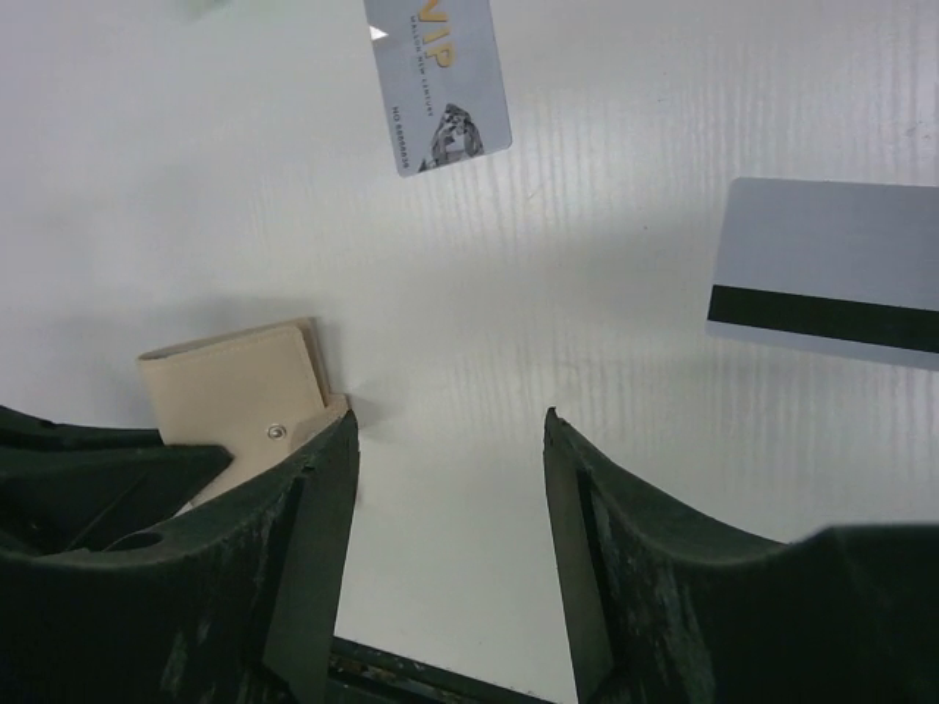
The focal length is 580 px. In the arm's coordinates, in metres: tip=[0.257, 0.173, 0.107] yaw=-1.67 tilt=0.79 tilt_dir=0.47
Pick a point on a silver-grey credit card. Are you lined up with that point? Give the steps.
Silver-grey credit card: at (435, 44)
Going straight down, the gripper lands at: (569, 357)
Gap right in the image ≈ -0.057 m
Gap up in the image ≈ 0.121 m
Image right, in the arm's axes = (cos(yaw), sin(yaw)) = (cos(-1.67), sin(-1.67)) = (-0.099, -0.995)
Image up, in the arm's axes = (-sin(yaw), cos(yaw)) = (0.995, -0.099)
Move = gap right × image right + gap up × image up = -0.057 × (-0.099, -0.995) + 0.121 × (0.995, -0.099) = (0.126, 0.045) m
Goal = tip + move = (0.257, 0.173) + (0.126, 0.045) = (0.383, 0.218) m
Distance to move = √(0.126² + 0.045²) = 0.134 m
Lined up (within 0.02 m)? 0.134 ≥ 0.02, so no
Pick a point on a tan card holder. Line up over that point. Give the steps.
Tan card holder: at (245, 392)
Going straight down, the gripper lands at: (569, 357)
Gap right in the image ≈ -0.143 m
Gap up in the image ≈ -0.023 m
Image right, in the arm's axes = (cos(yaw), sin(yaw)) = (cos(-1.67), sin(-1.67)) = (-0.099, -0.995)
Image up, in the arm's axes = (-sin(yaw), cos(yaw)) = (0.995, -0.099)
Move = gap right × image right + gap up × image up = -0.143 × (-0.099, -0.995) + (-0.023) × (0.995, -0.099) = (-0.009, 0.145) m
Goal = tip + move = (0.257, 0.173) + (-0.009, 0.145) = (0.248, 0.318) m
Distance to move = √((-0.009)² + 0.145²) = 0.145 m
Lined up before moving (within 0.02 m)? 0.145 ≥ 0.02, so no
